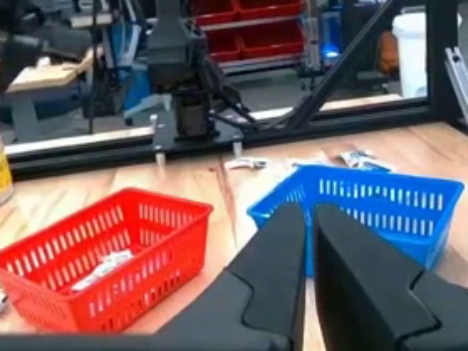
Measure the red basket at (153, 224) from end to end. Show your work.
Actual size ≈ 16.1 cm
Endpoints: (17, 312), (209, 216)
Apparent size = √((209 - 17)² + (312 - 216)²) = 215 px
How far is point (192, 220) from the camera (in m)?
0.44
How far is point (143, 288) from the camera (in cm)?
40.9
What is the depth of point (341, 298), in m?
0.08
